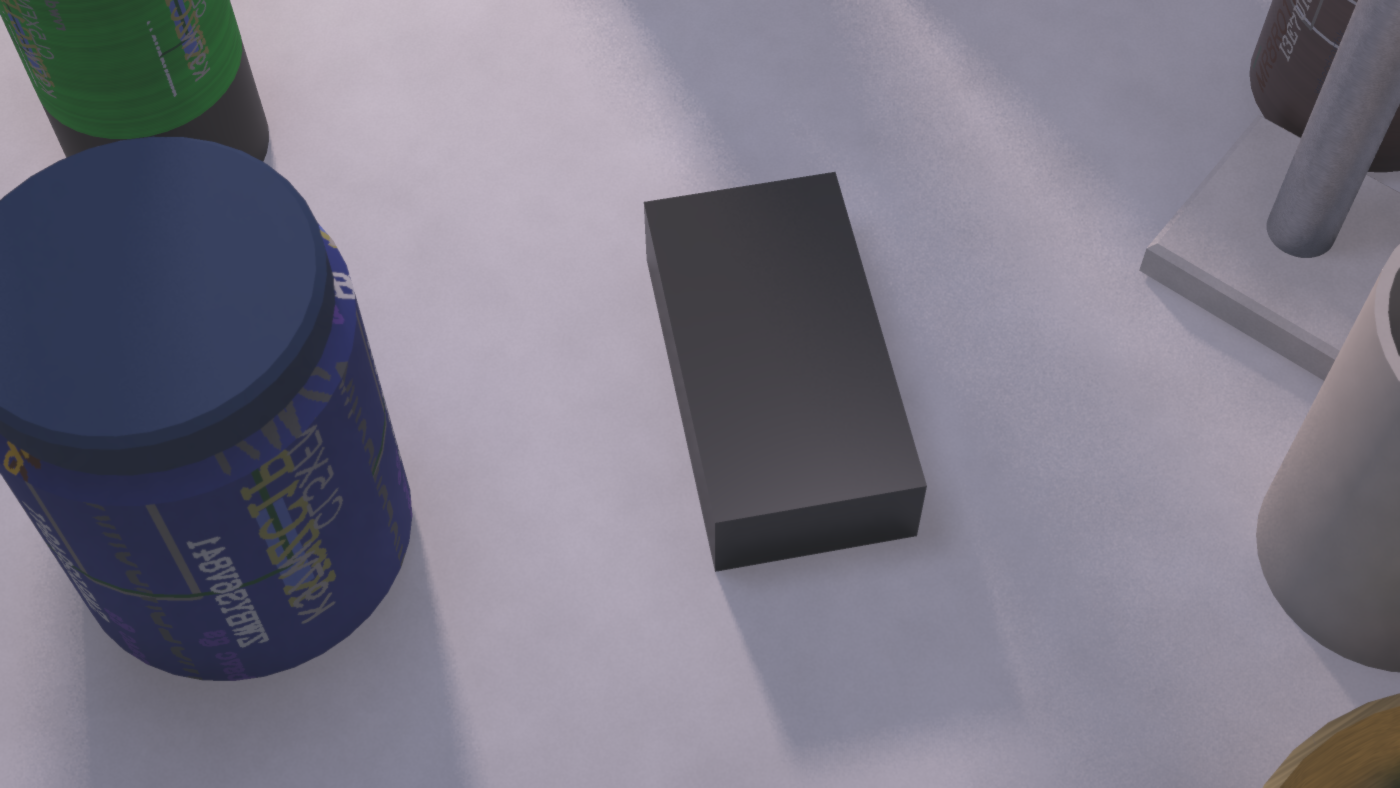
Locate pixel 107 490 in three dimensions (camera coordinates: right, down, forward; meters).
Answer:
(-0.126, 0.021, 0.406)

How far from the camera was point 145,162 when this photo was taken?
43.0 centimetres

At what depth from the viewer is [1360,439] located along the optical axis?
43.7cm

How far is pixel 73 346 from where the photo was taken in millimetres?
404

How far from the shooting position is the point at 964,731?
486 millimetres

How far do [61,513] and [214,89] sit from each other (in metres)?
0.166

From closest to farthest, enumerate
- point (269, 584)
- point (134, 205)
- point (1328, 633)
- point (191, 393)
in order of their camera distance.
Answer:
point (191, 393)
point (134, 205)
point (269, 584)
point (1328, 633)

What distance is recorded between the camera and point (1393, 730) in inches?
18.05

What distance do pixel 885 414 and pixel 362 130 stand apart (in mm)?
196

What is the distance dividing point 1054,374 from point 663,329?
112 millimetres

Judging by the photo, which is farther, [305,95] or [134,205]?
[305,95]

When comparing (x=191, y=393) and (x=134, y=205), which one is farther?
(x=134, y=205)

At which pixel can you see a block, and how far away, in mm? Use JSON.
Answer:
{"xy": [781, 372], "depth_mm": 509}

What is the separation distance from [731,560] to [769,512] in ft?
0.082

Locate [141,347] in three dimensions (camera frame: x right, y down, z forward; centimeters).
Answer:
(-11.8, -1.0, 40.4)

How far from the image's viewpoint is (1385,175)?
0.578m

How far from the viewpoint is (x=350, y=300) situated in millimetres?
433

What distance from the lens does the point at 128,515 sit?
41.1 centimetres
